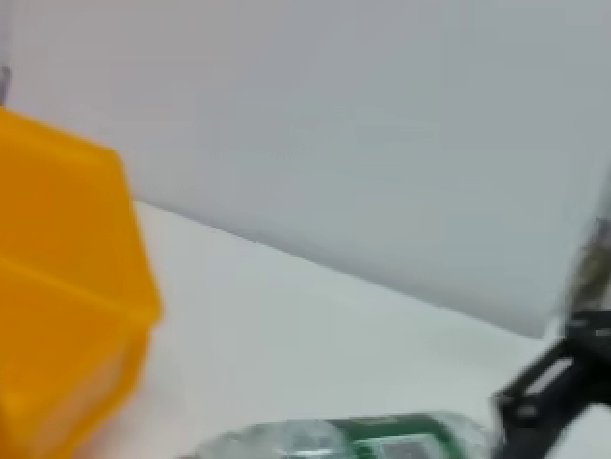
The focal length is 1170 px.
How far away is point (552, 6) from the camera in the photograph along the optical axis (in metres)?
0.74

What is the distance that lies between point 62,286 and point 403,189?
0.34 metres

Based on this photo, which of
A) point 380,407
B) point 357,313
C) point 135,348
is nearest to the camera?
point 135,348

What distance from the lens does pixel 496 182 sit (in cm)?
76.8

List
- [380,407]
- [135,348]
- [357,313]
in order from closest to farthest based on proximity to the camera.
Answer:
[135,348]
[380,407]
[357,313]

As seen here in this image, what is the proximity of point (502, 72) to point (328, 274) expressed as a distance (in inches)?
6.68

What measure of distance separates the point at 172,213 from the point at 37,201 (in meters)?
0.32

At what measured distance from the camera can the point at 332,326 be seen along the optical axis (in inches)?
27.08

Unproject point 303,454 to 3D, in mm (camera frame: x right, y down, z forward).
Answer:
(-1, 83, 426)

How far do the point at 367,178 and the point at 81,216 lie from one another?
0.33m

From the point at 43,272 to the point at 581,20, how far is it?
0.40 metres

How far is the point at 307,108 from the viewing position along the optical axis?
30.56 inches

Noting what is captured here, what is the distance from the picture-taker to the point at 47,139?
477 mm

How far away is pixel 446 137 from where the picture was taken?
30.15 inches

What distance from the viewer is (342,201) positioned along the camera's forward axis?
2.583 feet

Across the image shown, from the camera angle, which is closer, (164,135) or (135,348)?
(135,348)

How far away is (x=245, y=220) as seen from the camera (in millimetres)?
802

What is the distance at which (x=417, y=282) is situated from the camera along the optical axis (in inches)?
31.22

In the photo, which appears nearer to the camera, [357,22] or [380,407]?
[380,407]

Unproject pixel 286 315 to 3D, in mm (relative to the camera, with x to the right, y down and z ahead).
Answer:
(-11, 50, 687)

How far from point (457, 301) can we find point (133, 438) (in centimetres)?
33.8

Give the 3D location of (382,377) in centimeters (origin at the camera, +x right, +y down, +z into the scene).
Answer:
(4.2, 8.1, 64.2)

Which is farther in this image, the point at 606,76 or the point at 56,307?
the point at 606,76
